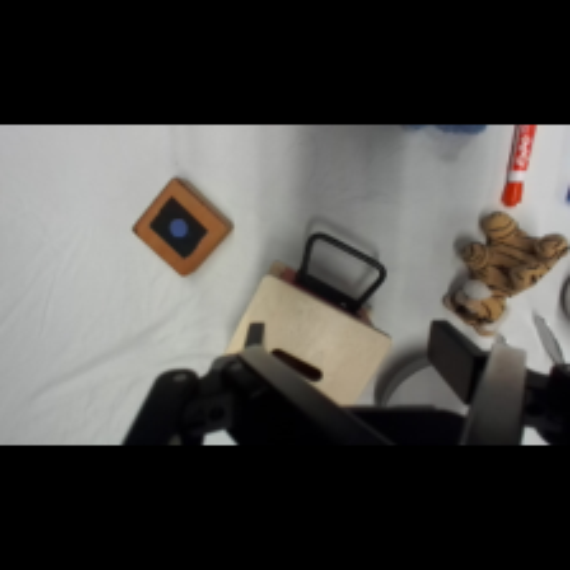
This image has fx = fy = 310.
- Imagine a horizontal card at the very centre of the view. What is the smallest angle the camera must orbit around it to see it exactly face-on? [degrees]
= 13
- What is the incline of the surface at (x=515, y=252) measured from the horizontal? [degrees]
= 47
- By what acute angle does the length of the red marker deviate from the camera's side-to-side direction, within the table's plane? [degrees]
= 88
